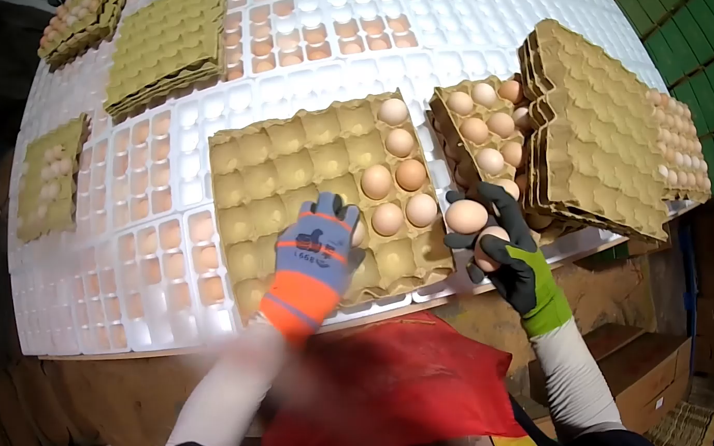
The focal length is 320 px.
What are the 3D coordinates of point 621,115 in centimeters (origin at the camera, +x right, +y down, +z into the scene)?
(40.1, -16.8, 33.7)

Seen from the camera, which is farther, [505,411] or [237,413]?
[237,413]

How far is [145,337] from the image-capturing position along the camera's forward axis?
478 mm

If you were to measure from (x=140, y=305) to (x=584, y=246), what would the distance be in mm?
893

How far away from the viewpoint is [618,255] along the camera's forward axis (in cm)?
98.1

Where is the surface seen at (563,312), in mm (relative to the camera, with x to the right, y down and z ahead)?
(238, 102, 300)

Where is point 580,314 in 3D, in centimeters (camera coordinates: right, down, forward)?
(116.1, 47.3, 130.3)

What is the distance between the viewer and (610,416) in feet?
0.76

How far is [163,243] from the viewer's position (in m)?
0.53

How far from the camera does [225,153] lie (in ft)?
1.44

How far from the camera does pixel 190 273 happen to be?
502 mm

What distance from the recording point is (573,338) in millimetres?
288

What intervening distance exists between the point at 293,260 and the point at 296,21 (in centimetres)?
57.3

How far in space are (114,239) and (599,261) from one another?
1996 millimetres

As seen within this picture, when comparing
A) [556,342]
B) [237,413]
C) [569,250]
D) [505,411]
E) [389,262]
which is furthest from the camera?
[569,250]

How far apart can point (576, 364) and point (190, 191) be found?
656 mm

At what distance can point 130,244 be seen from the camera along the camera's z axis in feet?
1.66

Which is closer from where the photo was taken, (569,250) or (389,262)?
(389,262)

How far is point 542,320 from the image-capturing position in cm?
31.1

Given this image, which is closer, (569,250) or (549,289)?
(549,289)

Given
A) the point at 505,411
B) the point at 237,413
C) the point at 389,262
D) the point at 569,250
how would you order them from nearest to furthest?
the point at 505,411 → the point at 237,413 → the point at 389,262 → the point at 569,250

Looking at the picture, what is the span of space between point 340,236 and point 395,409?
0.18 meters

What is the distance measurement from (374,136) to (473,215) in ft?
0.57
